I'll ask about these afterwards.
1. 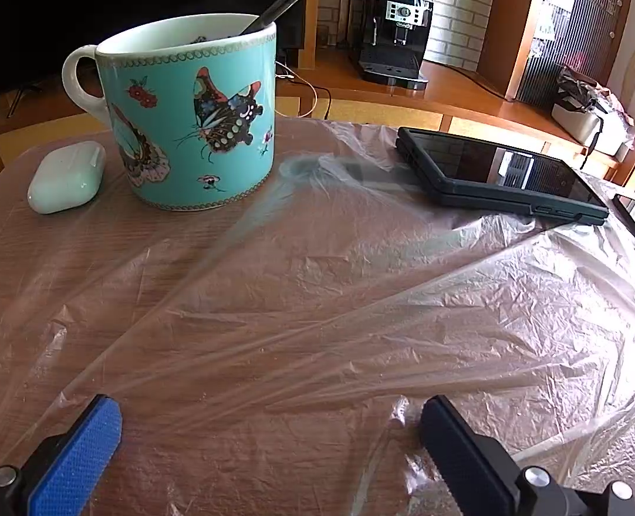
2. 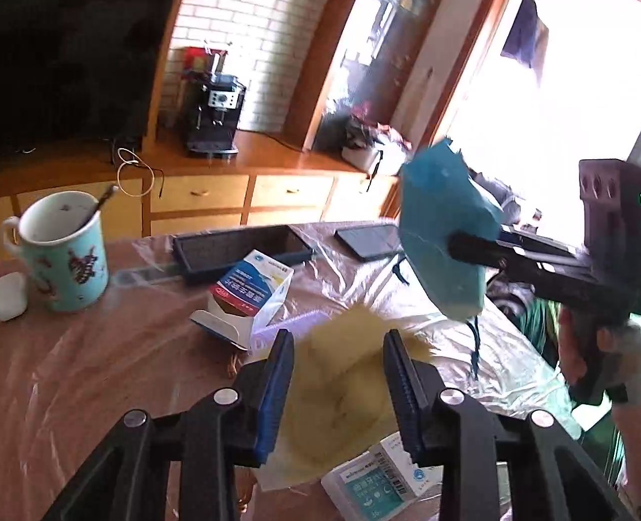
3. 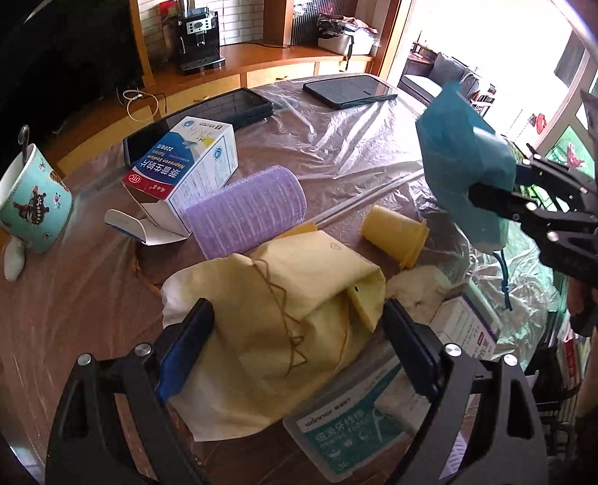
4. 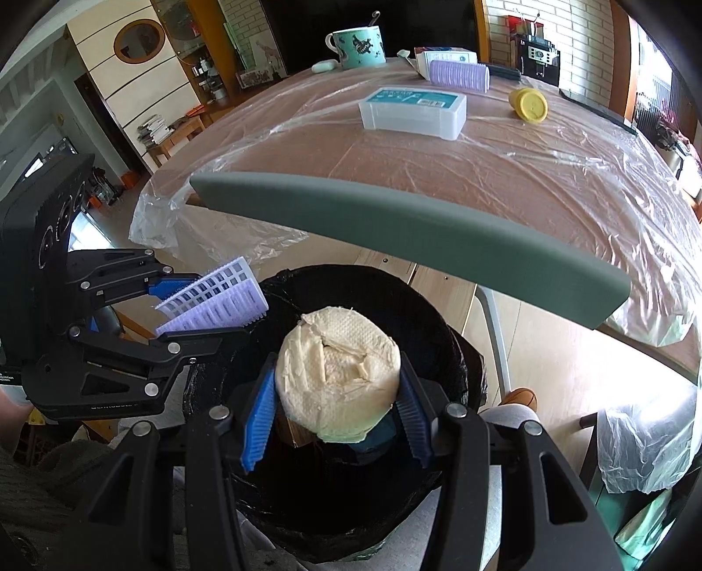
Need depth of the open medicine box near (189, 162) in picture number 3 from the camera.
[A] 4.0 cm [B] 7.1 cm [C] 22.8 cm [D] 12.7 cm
[D]

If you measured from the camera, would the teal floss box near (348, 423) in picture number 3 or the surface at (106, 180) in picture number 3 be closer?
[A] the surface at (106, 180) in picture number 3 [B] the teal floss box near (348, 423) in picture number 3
[B]

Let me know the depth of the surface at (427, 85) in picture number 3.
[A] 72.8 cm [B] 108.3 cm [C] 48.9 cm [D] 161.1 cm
[D]

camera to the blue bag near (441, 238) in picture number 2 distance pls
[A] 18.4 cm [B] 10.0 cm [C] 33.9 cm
[A]

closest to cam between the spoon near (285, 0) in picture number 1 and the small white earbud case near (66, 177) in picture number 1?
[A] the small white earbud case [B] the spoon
[B]

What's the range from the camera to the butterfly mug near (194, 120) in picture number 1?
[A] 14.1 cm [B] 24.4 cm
[A]

